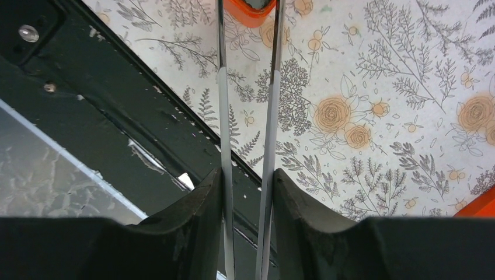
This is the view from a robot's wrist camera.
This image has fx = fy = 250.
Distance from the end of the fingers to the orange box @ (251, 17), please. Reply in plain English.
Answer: Straight-line range from the fingertips to the orange box @ (251, 17): 16.8 cm.
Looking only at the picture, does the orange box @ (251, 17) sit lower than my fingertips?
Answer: No.
